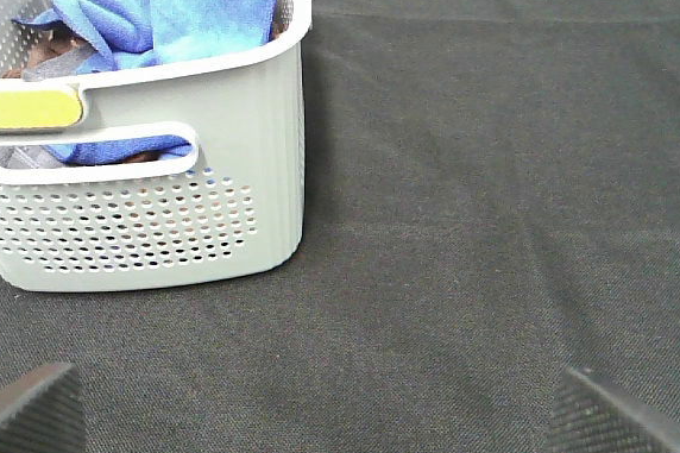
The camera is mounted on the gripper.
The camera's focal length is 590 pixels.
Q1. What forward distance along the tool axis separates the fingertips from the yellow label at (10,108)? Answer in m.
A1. 0.20m

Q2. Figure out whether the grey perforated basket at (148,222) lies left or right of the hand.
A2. Left

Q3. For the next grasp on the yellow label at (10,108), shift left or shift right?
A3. Left

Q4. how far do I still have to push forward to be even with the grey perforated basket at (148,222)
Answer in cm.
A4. 26cm

